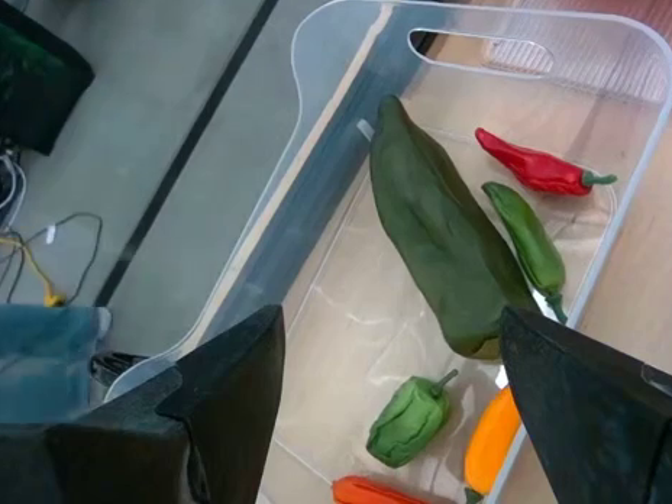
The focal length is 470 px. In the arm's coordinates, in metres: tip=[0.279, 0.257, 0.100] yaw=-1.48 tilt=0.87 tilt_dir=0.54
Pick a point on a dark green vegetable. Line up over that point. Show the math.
Dark green vegetable: pixel (452, 248)
Going straight down, the gripper lands at: (489, 382)
Offset right in the picture: about -0.001 m
Offset up in the picture: about 0.045 m
Picture right, in the arm's axes = (cos(yaw), sin(yaw)) = (cos(-1.48), sin(-1.48)) = (0.091, -0.996)
Picture up, in the arm's axes = (-sin(yaw), cos(yaw)) = (0.996, 0.091)
Move = offset right * picture right + offset up * picture up = -0.001 * (0.091, -0.996) + 0.045 * (0.996, 0.091) = (0.045, 0.005) m
Goal = tip + move = (0.279, 0.257) + (0.045, 0.005) = (0.324, 0.262) m
Length of the move = sqrt(0.045^2 + 0.005^2) = 0.045 m
Lined up already (within 0.02 m)? 0.045 >= 0.02, so no
